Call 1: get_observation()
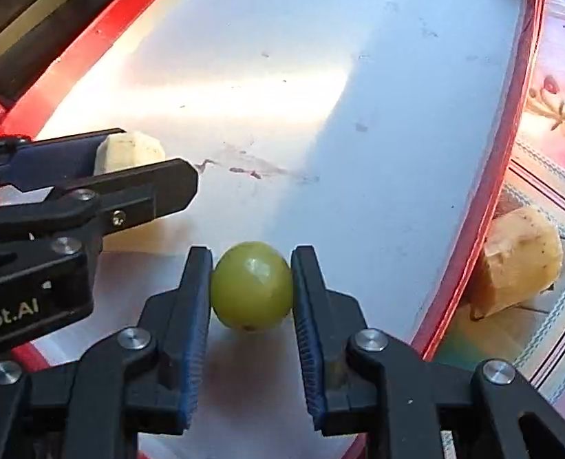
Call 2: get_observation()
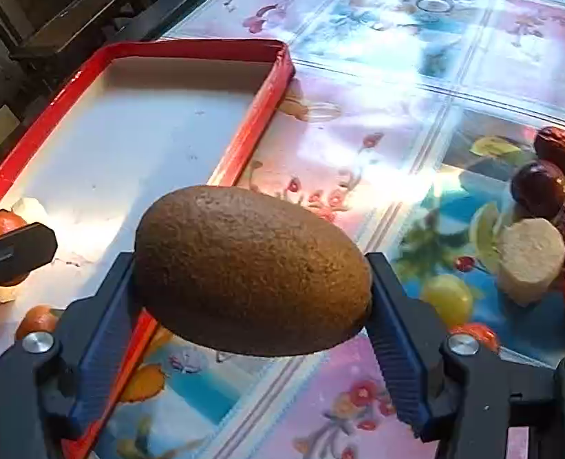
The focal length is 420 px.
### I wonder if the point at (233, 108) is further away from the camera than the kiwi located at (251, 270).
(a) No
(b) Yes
b

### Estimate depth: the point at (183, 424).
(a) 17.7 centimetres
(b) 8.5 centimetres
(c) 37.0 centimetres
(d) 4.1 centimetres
a

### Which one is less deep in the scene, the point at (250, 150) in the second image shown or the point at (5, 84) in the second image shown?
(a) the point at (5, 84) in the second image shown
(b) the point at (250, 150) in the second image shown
b

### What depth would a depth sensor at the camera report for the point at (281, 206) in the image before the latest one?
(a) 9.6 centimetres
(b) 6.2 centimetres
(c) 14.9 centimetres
c

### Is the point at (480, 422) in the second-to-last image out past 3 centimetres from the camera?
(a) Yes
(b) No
a

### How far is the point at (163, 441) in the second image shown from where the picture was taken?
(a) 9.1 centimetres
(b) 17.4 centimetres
b

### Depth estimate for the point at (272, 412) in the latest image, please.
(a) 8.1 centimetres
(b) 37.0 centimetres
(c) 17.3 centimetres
c

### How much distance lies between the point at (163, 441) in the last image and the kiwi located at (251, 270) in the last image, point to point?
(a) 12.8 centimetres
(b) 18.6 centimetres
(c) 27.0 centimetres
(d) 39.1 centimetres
a

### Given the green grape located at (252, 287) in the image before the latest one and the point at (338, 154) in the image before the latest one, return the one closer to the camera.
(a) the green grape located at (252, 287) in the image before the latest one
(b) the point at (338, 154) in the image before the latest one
a

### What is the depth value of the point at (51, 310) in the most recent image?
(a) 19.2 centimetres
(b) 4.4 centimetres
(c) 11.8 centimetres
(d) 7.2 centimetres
a

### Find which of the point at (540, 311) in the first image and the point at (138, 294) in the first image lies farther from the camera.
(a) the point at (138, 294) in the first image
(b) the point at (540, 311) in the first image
a

